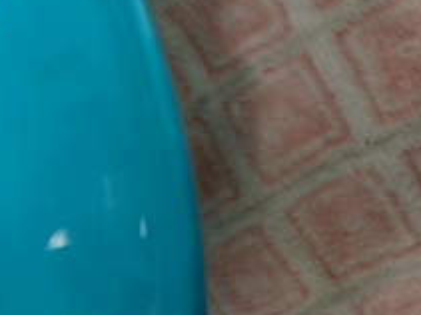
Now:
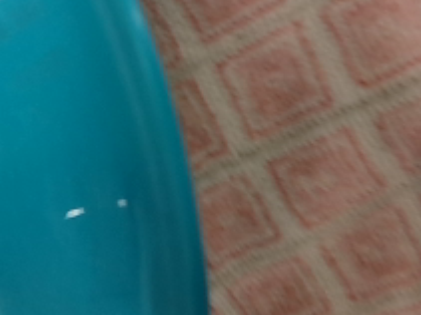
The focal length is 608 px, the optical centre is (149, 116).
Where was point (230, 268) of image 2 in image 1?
[356, 277]
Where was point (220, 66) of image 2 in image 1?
[340, 36]
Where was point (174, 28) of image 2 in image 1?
out of view
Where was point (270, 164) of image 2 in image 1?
[405, 153]
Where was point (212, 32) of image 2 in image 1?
out of view
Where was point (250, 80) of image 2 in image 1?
[378, 51]
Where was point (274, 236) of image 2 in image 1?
[412, 241]
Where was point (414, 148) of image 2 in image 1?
out of view
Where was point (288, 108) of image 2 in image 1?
out of view
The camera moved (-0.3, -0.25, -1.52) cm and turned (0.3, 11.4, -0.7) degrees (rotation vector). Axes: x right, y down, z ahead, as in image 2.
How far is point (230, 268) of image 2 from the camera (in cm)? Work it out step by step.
Same point in image 1: (356, 277)
Lens distortion: small
With the camera's turn undone = (356, 277) rotated by (-0.3, -11.4, 0.7) degrees = (226, 275)
Parallax in y = 275 - 268 = 7 px, too small to triangulate
Depth ≈ 13.1 cm
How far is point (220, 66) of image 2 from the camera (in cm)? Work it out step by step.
Same point in image 1: (340, 36)
Lens distortion: small
With the camera's turn undone = (340, 36) rotated by (-0.3, -11.4, 0.7) degrees = (214, 44)
Parallax in y = 44 - 66 = -22 px
Pixels from centre = 44 - 116 = -72 px
Depth = (focal length * move down - pixels from centre * move ahead) / parallax = (608 * (-0.25) - (-72) * (-1.52)) / (-22) = (-152 - 109.44) / (-22) = -261.44 / (-22) = 11.9 cm
